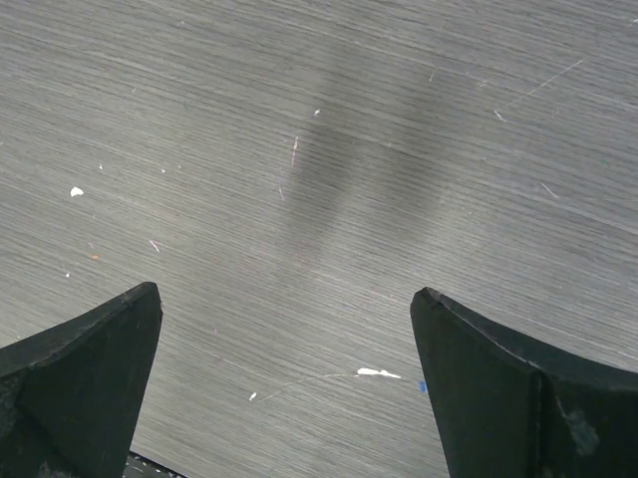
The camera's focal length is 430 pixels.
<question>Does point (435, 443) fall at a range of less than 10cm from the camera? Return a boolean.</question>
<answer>false</answer>
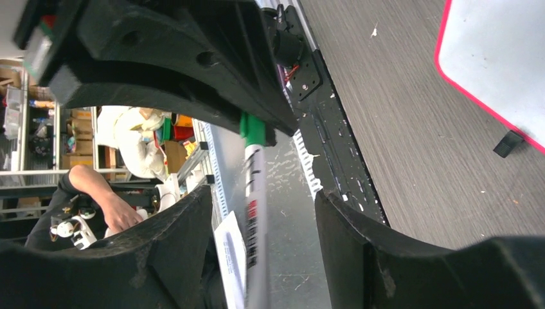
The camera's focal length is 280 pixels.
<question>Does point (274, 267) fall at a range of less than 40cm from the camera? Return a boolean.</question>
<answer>false</answer>
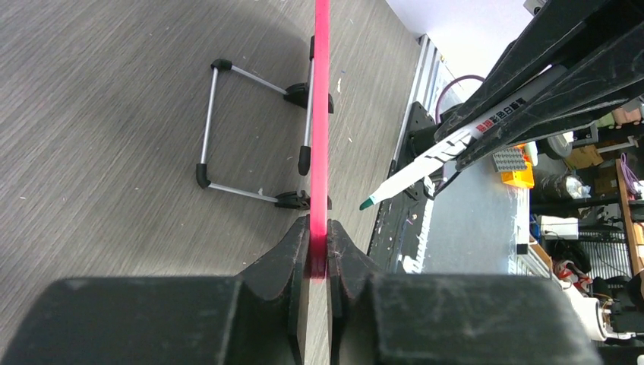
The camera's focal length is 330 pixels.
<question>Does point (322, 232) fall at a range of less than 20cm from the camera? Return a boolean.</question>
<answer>true</answer>
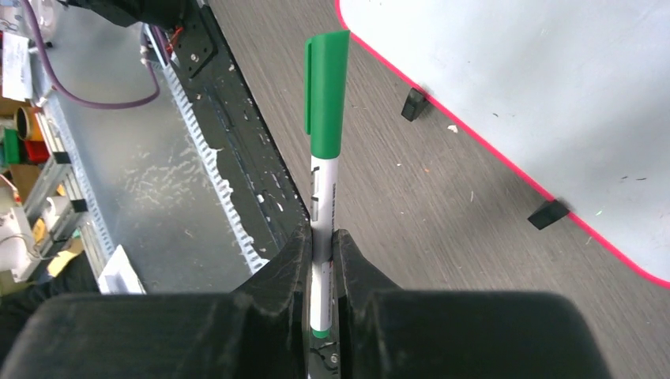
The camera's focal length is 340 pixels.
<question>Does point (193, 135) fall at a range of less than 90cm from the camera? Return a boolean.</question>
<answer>true</answer>
